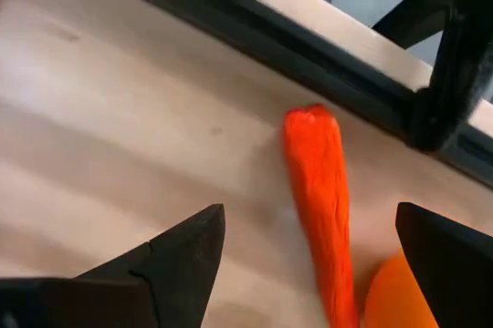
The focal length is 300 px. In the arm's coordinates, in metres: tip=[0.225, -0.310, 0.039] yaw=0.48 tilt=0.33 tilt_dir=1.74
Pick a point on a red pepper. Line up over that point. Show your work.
Red pepper: at (319, 211)
Spot straight below the gripper: (302, 199)
Gap right in the picture ≈ 0.008 m
Gap up in the picture ≈ -0.006 m
Picture right, in the arm's axes = (cos(yaw), sin(yaw)) = (cos(0.48), sin(0.48)) = (0.887, 0.462)
Picture up, in the arm's axes = (-sin(yaw), cos(yaw)) = (-0.462, 0.887)
Move = gap right · picture right + gap up · picture up = 0.008 · (0.887, 0.462) + (-0.006) · (-0.462, 0.887) = (0.010, -0.002) m
New position = tip + move = (0.225, -0.310) + (0.010, -0.002) = (0.235, -0.312) m
Length of the move = √(0.010² + (-0.002)²) = 0.010 m
Lined up before the move (within 0.02 m)? 0.010 < 0.02, so yes
